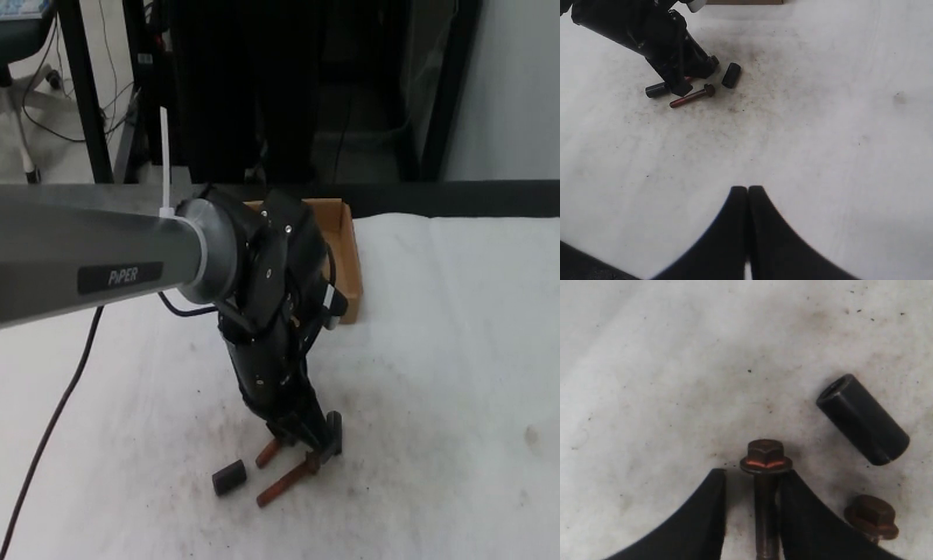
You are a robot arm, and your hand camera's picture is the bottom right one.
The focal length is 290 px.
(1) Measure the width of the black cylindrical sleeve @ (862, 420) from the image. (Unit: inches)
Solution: 0.7 in
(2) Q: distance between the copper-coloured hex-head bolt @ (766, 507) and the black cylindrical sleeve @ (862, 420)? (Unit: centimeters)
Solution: 4.9 cm
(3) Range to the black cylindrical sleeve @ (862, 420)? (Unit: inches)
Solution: 4.2 in
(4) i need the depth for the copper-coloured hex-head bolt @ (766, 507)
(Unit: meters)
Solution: 0.112 m
